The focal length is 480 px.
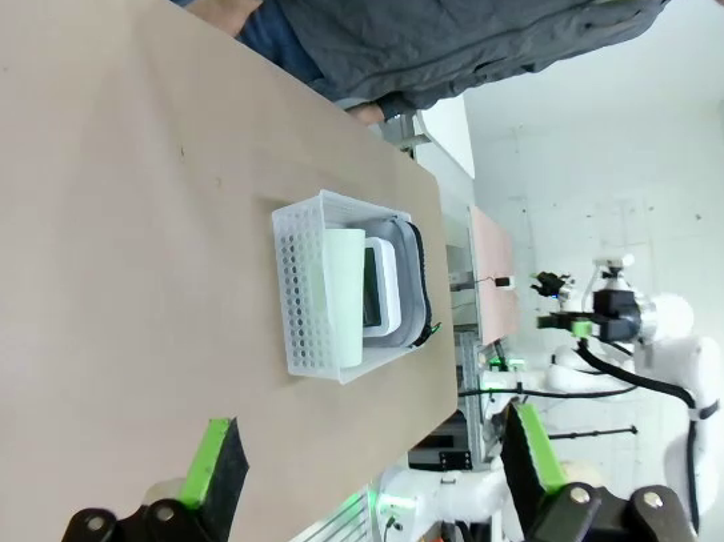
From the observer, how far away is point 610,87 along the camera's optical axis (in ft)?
8.822

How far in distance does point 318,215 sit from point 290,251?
0.057 meters

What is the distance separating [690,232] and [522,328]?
1.390 meters

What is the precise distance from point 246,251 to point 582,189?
318.5 centimetres

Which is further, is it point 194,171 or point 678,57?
point 678,57

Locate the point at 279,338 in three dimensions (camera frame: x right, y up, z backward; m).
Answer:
(-0.094, -0.077, -0.541)

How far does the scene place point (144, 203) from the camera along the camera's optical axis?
38.5 cm

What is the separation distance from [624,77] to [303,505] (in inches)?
119.33

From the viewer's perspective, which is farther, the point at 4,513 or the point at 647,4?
the point at 647,4

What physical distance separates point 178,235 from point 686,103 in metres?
3.452

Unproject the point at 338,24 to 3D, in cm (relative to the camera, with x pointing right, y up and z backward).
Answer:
(-3.1, 35.9, -64.1)

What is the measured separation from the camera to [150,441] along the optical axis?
1.174 feet

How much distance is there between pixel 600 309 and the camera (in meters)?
0.728

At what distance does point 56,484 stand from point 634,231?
343.5 centimetres

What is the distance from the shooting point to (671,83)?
2.477 meters

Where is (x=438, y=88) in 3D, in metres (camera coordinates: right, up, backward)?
(0.141, 0.333, -0.836)

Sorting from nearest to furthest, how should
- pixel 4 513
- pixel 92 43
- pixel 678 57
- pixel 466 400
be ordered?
pixel 4 513
pixel 92 43
pixel 466 400
pixel 678 57

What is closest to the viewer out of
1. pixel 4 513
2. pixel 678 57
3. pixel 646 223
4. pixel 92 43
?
pixel 4 513

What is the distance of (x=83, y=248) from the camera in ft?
1.061

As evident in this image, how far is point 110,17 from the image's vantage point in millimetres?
350

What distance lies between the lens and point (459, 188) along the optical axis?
5.972ft

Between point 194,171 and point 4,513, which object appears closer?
point 4,513

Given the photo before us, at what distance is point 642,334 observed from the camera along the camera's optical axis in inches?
28.74
